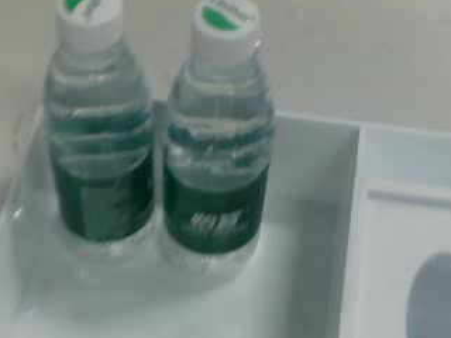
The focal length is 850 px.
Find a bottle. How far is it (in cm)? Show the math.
Pixel: (217, 144)
Edges: (167, 130), (271, 138)
Size in pixels = √((271 − 167)² + (138 − 130)²) = 104 px
Physical size ≈ 5.4 cm
Depth = focal length × physical size / size in pixels = 850 × 5.4 / 104 = 44.1 cm
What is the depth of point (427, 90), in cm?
61.1
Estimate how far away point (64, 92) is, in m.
0.429
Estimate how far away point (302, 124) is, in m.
0.507
